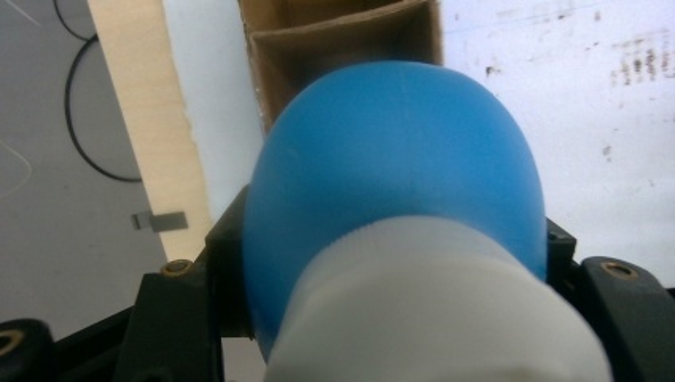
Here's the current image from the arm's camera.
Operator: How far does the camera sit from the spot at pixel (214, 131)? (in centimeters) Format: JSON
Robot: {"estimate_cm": 36.9}
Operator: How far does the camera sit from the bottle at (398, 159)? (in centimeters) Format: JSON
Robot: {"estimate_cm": 7.8}
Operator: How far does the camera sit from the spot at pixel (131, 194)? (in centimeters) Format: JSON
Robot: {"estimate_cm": 109.8}
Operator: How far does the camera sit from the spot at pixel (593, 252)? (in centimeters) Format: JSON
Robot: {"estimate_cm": 36.7}
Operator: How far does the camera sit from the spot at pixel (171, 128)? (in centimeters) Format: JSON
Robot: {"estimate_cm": 37.8}
